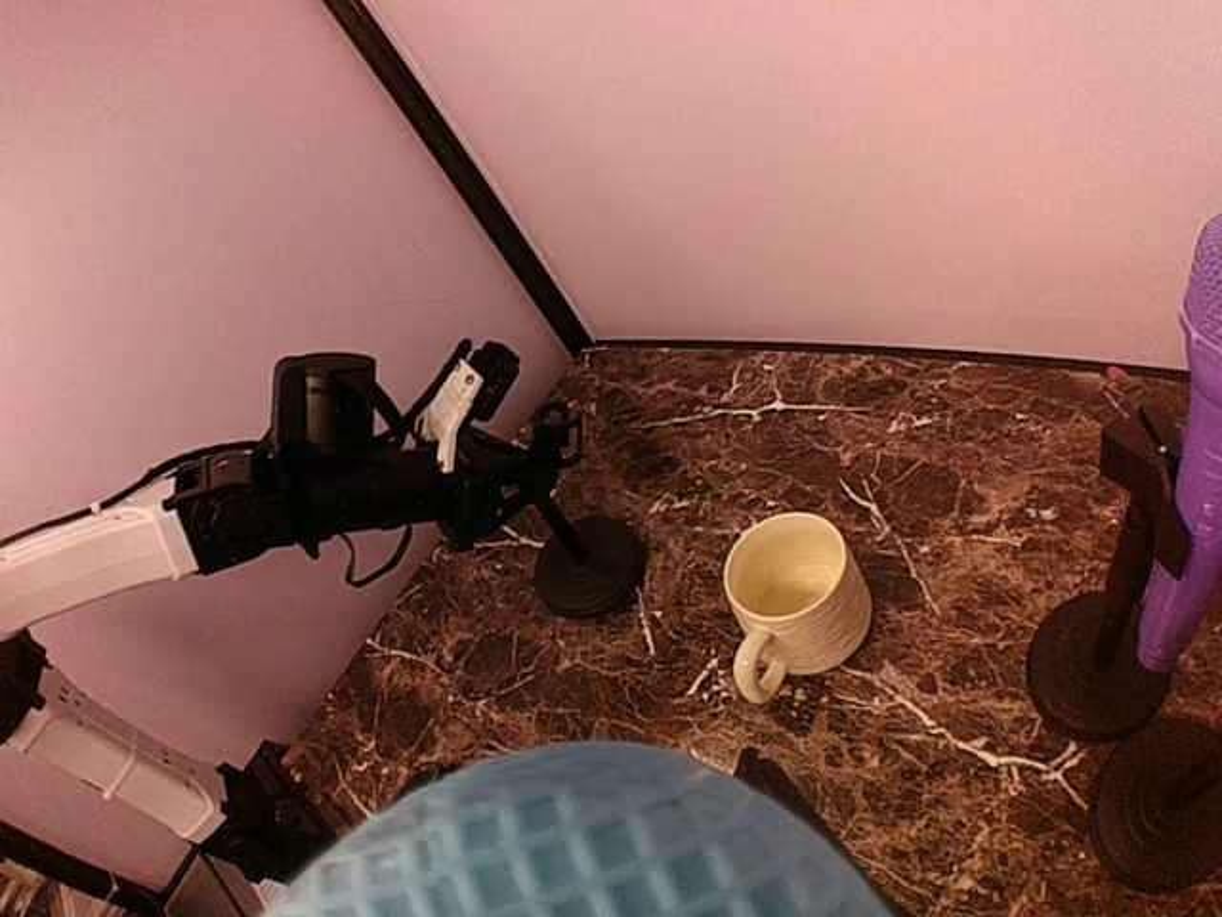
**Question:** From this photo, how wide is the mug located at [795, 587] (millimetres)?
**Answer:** 91 mm.

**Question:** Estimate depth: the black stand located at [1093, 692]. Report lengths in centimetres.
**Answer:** 32.0 cm.

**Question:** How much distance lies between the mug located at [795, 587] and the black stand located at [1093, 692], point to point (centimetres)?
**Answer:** 24.0 cm.

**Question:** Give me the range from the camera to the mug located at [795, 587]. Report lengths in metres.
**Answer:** 0.483 m.

